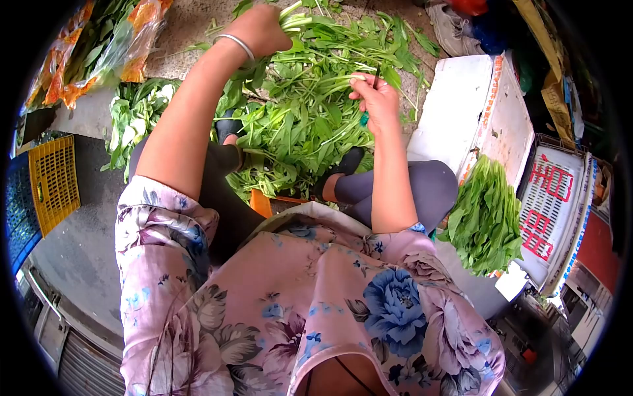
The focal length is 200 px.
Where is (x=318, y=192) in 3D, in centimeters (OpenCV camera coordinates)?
(0.2, -4.9, 70.4)

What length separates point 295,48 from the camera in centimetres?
39.1

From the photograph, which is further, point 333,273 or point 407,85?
point 407,85

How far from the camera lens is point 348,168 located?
65.5 cm

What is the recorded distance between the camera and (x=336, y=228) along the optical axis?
1.379ft

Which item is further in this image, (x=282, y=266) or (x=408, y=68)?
(x=408, y=68)

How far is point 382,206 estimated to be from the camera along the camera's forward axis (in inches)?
13.00

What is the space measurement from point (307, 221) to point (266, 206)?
0.789 feet

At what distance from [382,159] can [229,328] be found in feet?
1.028

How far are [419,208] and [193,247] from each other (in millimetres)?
398

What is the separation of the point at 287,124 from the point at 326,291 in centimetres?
44.6

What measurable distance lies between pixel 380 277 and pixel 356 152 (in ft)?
1.696

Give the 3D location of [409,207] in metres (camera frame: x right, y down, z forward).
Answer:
(0.154, 0.001, 0.318)

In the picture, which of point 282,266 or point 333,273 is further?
point 282,266

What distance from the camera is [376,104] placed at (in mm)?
280

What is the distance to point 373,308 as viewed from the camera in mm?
181

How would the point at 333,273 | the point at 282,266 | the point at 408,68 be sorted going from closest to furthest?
1. the point at 333,273
2. the point at 282,266
3. the point at 408,68

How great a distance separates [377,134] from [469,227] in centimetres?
27.5

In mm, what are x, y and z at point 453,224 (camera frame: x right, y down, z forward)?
(281, 36, 351)

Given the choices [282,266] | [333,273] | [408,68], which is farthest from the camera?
[408,68]

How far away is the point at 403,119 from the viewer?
1.795ft

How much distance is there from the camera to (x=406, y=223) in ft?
1.025

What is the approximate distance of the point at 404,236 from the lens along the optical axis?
0.295 m
